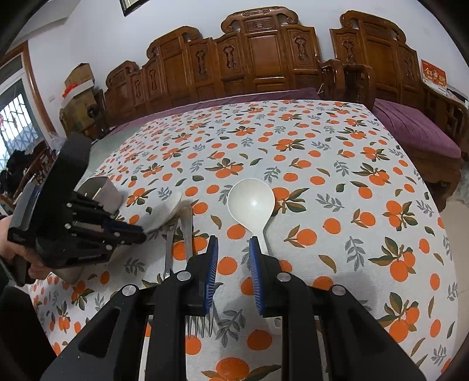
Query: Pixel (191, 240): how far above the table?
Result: About 0.0 cm.
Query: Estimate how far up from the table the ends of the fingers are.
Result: About 5.4 cm.
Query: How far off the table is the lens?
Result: About 16.9 cm.
